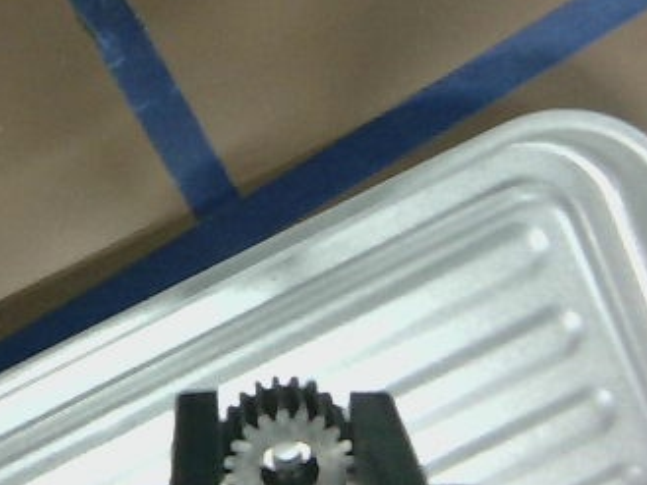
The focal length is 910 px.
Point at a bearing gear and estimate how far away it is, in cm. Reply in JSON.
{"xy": [288, 448], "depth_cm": 14.1}
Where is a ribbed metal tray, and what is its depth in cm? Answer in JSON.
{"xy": [524, 285], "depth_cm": 19.1}
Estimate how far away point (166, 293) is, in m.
0.171
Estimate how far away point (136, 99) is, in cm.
18.0
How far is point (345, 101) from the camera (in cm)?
18.3
